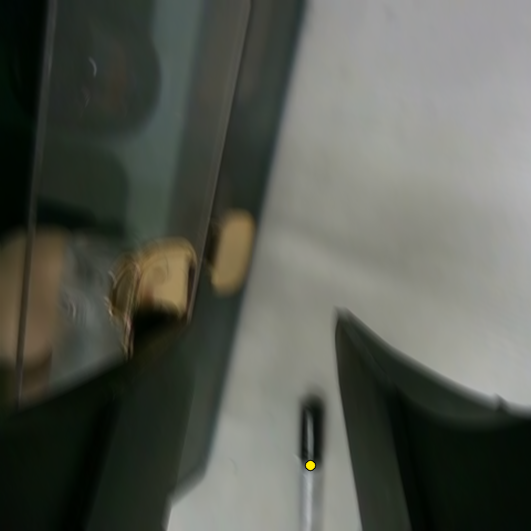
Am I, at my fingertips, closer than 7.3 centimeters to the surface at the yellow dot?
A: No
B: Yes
A
